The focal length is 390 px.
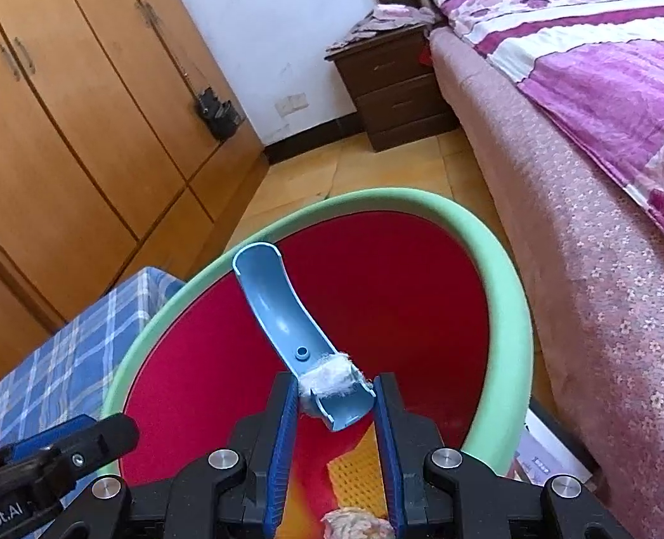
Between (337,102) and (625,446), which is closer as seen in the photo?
(625,446)

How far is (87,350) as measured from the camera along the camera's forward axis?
0.344 metres

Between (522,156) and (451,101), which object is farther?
(451,101)

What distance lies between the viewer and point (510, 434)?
0.109 m

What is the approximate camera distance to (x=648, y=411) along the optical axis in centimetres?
19.2

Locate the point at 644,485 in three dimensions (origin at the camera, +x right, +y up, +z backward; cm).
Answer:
(21.7, -14.8, -17.5)

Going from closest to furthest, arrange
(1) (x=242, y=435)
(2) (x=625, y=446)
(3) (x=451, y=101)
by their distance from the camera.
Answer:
(1) (x=242, y=435)
(2) (x=625, y=446)
(3) (x=451, y=101)

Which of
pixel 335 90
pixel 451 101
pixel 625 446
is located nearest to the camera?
pixel 625 446

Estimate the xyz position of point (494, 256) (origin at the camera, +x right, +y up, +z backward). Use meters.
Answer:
(0.066, 0.006, -0.150)

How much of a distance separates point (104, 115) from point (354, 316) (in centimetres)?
126.7

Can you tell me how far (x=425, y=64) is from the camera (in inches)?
58.31

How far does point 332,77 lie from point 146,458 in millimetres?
2047

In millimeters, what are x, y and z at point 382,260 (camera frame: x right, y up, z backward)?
(33, 6, -260)

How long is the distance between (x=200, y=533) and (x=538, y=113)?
2.160 ft

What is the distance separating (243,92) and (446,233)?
7.000 feet

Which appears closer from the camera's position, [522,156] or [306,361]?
[306,361]

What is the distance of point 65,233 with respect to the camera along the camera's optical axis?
0.915m

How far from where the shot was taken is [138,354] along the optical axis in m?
0.242

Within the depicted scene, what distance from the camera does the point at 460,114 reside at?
110.5 centimetres

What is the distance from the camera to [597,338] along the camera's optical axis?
0.901 feet

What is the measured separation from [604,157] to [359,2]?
1.754 meters

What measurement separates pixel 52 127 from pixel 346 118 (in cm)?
150.9

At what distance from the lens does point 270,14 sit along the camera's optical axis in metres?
1.698
